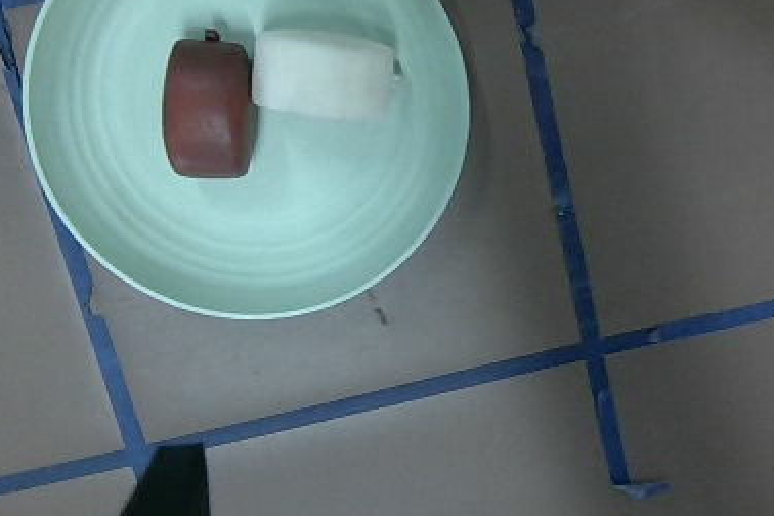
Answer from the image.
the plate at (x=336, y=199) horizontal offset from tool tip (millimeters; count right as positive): -54
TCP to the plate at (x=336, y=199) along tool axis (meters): 0.30
